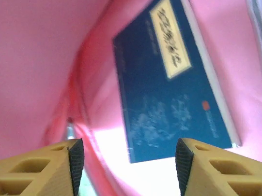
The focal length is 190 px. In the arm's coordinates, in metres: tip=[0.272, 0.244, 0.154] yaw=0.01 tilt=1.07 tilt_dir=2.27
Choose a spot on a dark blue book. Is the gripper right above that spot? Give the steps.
Dark blue book: pixel (173, 75)
Going straight down, the gripper lands at: (220, 144)
Error right in the picture ≈ -0.039 m
Error up in the picture ≈ 0.068 m
Picture right, in the arm's axes = (cos(yaw), sin(yaw)) = (cos(0.01), sin(0.01)) = (1.000, 0.010)
Picture up, in the arm's axes = (-sin(yaw), cos(yaw)) = (-0.010, 1.000)
Move = error right × picture right + error up × picture up = -0.039 × (1.000, 0.010) + 0.068 × (-0.010, 1.000) = (-0.040, 0.068) m
Goal = tip + move = (0.272, 0.244) + (-0.040, 0.068) = (0.232, 0.312) m
Length of the move = √((-0.040)² + 0.068²) = 0.079 m
Lined up (within 0.02 m)? 0.079 ≥ 0.02, so no
